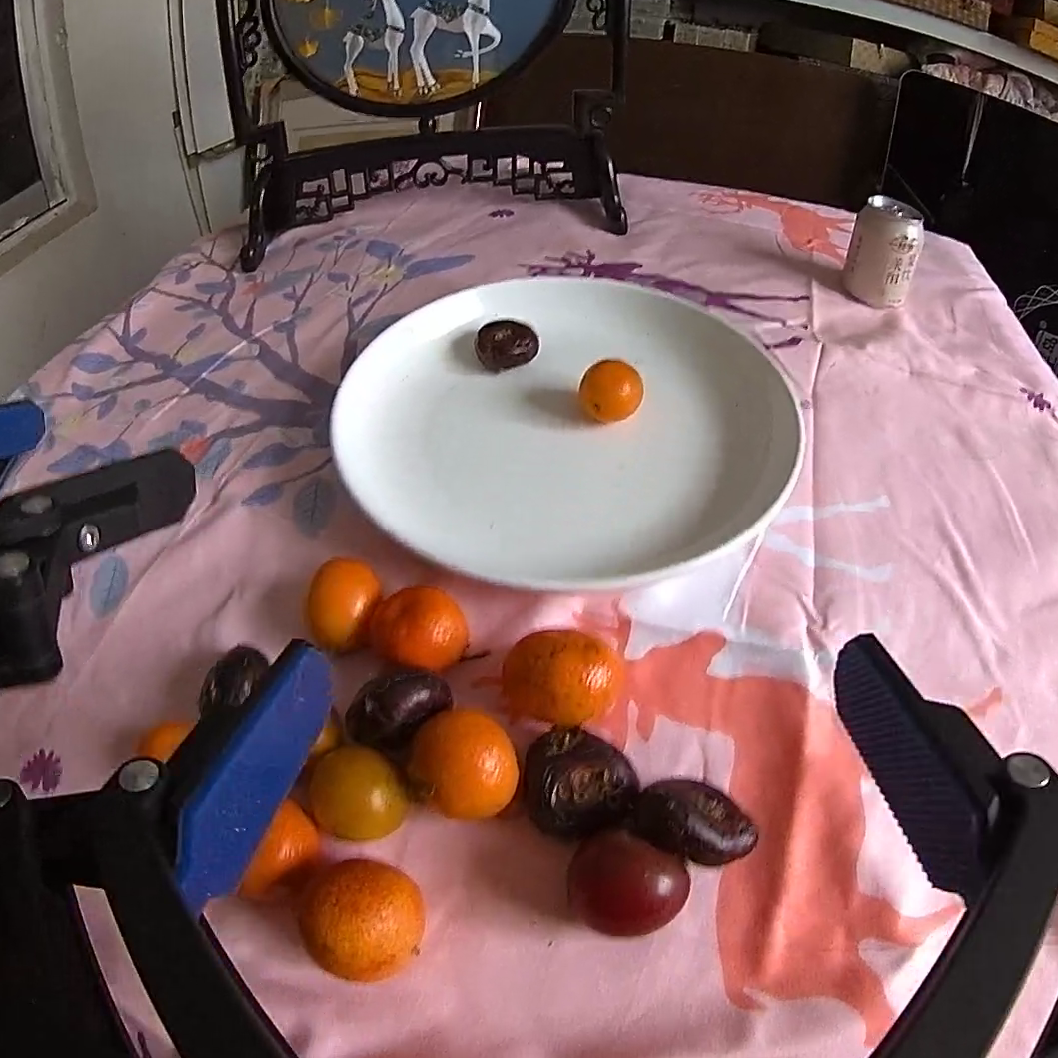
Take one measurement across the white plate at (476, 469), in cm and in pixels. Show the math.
Real size ≈ 24.4 cm
Edges: (332, 434), (803, 434)
Size in the image = 803 - 332 = 471 px
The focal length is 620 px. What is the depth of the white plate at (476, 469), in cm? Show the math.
Depth = focal length × real size / size in the image = 620 × 24.4 / 471 = 32.1 cm
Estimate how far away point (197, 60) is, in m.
1.010
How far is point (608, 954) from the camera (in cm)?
16.2
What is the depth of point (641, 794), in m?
0.184
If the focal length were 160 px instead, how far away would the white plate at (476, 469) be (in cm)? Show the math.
Depth = focal length × real size / size in the image = 160 × 24.4 / 471 = 8.3 cm
